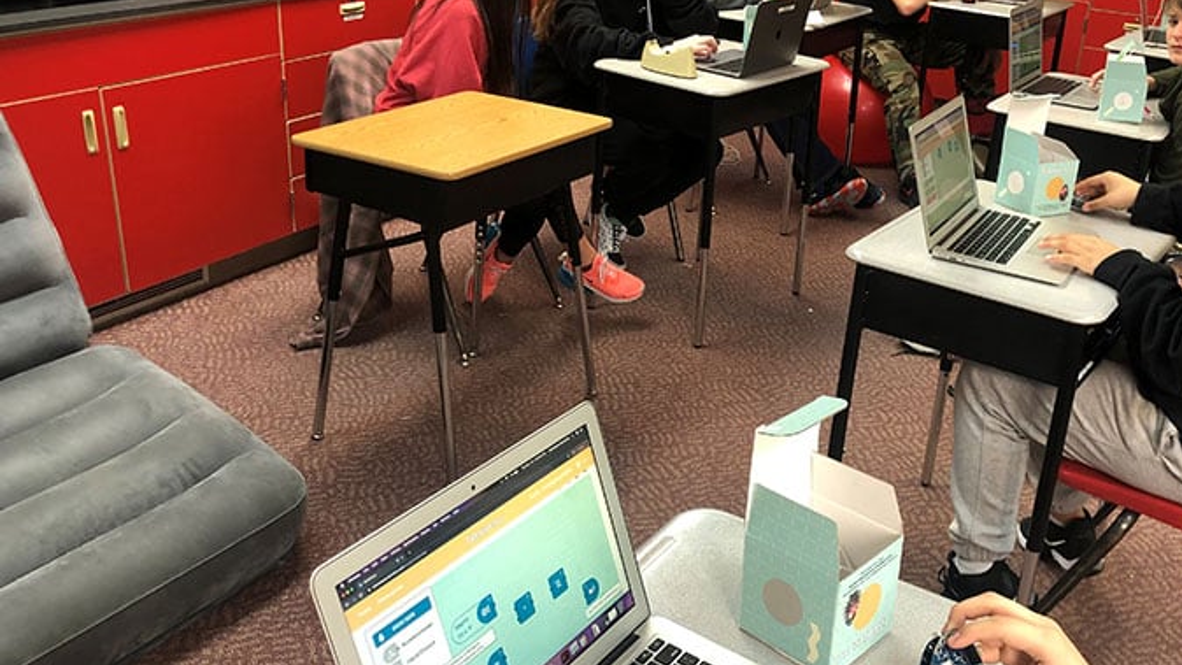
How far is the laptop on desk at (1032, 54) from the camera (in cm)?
341.4
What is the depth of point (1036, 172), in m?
2.254
